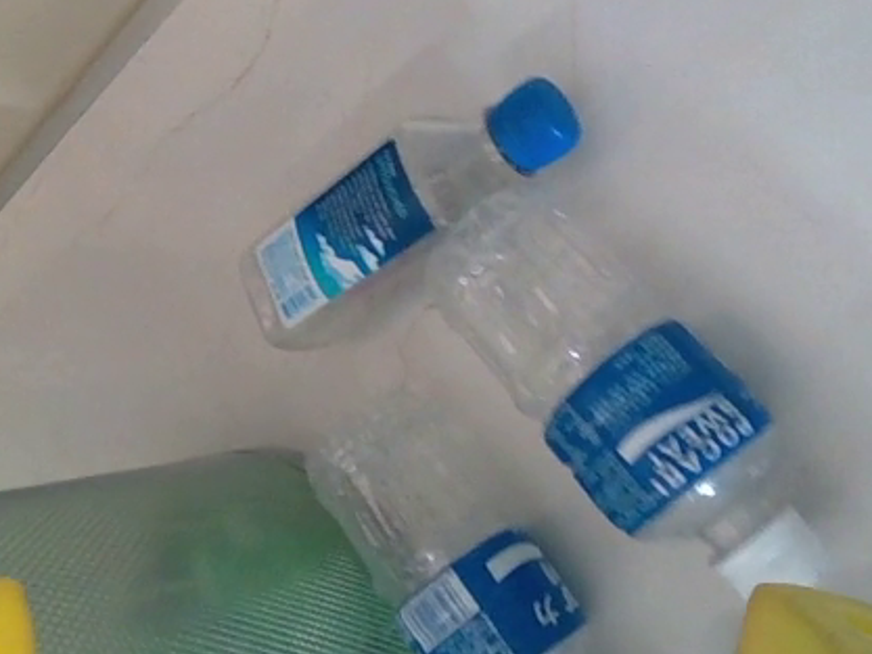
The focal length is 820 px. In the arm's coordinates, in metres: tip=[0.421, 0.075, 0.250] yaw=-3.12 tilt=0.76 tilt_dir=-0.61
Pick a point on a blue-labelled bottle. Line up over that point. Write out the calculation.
Blue-labelled bottle: at (492, 621)
Going straight down, the gripper lands at: (801, 401)
Offset right in the picture ≈ -0.090 m
Offset up in the picture ≈ -0.082 m
Picture right, in the arm's axes = (cos(yaw), sin(yaw)) = (cos(-3.12), sin(-3.12)) = (-1.000, -0.022)
Picture up, in the arm's axes = (-sin(yaw), cos(yaw)) = (0.022, -1.000)
Move = offset right · picture right + offset up · picture up = -0.090 · (-1.000, -0.022) + (-0.082) · (0.022, -1.000) = (0.088, 0.084) m
Goal = tip + move = (0.421, 0.075) + (0.088, 0.084) = (0.509, 0.159) m
Length of the move = √(0.088² + 0.084²) = 0.122 m
Already lined up (within 0.02 m)? 0.122 ≥ 0.02, so no
